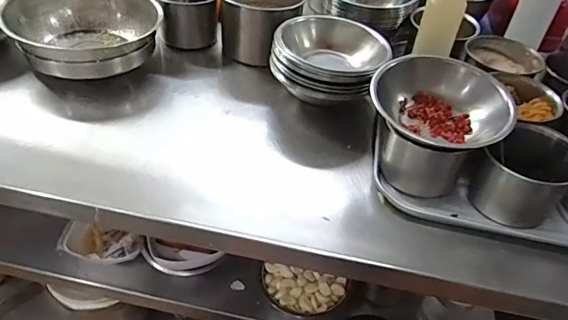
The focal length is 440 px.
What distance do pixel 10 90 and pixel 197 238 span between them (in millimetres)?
400

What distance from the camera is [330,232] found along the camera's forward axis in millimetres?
517

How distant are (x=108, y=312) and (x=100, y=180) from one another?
0.64 meters

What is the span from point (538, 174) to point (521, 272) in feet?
0.47

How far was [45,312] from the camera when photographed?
3.779ft

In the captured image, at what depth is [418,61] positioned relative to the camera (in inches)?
21.43

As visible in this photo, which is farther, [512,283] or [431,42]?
[431,42]

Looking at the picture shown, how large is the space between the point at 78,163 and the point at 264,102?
0.29 metres

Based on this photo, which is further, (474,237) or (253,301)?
(253,301)

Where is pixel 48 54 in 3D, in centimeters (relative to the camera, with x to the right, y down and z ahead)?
(-33.4, -14.7, 65.0)

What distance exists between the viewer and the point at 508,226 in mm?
521

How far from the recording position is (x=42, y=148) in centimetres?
59.2

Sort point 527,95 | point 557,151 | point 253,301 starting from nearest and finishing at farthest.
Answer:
point 557,151 → point 527,95 → point 253,301

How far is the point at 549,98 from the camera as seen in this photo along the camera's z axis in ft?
2.00

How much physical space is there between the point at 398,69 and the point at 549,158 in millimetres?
223

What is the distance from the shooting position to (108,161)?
0.59m

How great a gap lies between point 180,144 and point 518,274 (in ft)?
1.50

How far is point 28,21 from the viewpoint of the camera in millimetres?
733

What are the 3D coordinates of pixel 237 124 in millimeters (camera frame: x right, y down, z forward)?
(-68, -50, 658)

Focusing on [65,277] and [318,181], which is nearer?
[318,181]

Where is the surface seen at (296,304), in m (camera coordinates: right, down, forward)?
(0.021, 0.246, 0.733)

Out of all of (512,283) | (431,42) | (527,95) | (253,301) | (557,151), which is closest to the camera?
(512,283)

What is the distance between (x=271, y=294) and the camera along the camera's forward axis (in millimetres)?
744
